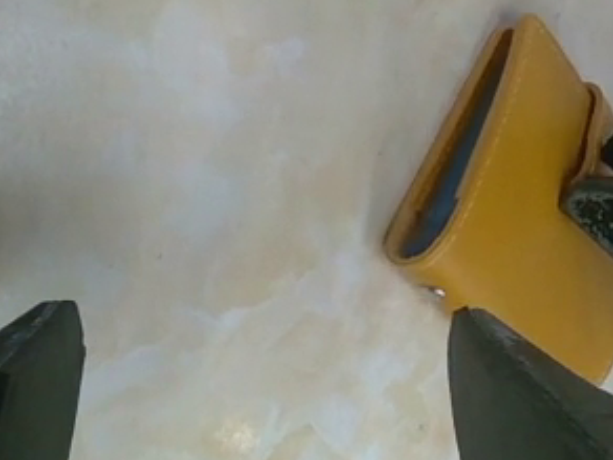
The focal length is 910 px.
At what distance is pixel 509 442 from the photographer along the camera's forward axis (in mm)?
114

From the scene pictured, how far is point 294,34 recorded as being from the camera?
19.4cm

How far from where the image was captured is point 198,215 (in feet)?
0.61

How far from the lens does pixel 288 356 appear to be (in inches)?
8.36

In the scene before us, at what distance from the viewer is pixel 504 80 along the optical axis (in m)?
0.23

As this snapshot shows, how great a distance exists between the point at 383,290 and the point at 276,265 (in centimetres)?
4.0

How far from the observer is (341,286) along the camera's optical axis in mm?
221

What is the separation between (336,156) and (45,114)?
0.07 meters

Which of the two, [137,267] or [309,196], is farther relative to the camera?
[309,196]

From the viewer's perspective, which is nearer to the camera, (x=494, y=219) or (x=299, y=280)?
(x=299, y=280)

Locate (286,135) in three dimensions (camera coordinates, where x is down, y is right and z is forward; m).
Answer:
(-0.021, -0.005, 0.198)

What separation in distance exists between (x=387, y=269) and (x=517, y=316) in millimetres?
41

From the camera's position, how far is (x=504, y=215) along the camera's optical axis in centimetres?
23.4

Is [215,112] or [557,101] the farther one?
[557,101]

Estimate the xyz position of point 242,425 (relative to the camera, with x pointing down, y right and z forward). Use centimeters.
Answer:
(4.4, -1.5, 20.6)

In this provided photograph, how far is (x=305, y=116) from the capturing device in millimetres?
201

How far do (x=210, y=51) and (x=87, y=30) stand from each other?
28mm

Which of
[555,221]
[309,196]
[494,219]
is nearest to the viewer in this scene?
[309,196]

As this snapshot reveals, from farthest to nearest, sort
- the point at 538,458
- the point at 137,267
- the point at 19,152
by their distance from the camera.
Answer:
the point at 137,267
the point at 19,152
the point at 538,458

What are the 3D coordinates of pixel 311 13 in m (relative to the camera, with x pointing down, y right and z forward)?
(-0.047, 0.001, 0.196)

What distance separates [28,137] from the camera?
0.15m

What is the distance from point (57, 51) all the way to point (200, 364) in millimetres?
74
